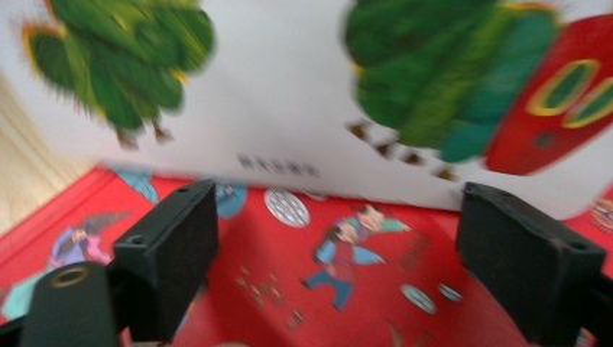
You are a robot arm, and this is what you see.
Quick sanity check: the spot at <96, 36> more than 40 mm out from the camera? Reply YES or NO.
YES

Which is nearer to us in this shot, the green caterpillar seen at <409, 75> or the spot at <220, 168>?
green caterpillar seen at <409, 75>

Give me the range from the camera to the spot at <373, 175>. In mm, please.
97

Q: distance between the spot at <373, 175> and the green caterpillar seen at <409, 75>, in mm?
37

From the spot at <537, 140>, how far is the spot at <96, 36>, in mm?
120

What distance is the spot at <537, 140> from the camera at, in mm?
84

